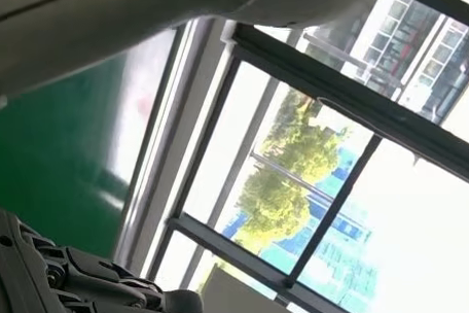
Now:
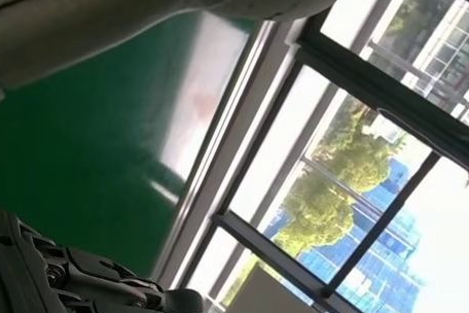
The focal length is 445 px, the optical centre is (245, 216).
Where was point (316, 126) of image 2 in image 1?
[261, 121]
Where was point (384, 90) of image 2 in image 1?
[324, 80]
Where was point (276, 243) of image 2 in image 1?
[236, 242]
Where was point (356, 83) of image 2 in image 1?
[296, 76]
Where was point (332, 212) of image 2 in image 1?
[288, 206]
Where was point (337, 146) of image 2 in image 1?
[286, 140]
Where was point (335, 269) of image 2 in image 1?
[295, 260]
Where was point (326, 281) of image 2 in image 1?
[287, 272]
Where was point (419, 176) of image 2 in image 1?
[363, 160]
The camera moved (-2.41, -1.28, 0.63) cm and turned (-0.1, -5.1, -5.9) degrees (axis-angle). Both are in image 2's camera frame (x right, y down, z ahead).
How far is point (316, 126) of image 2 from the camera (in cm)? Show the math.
Match in image 1: (261, 121)
Lens distortion: small
Corrected for the turn = (261, 121) rotated by (0.1, 5.1, 5.9) degrees = (311, 124)
Disparity in x = 311 - 316 = -5 px, too small to triangulate
Depth by eye: about 308.8 cm
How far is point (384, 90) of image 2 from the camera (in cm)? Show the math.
Match in image 1: (324, 80)
Lens distortion: small
Corrected for the turn = (324, 80) rotated by (0.1, 5.1, 5.9) degrees = (380, 87)
Disparity in x = 380 - 384 = -4 px, too small to triangulate
Depth by eye: about 280.7 cm
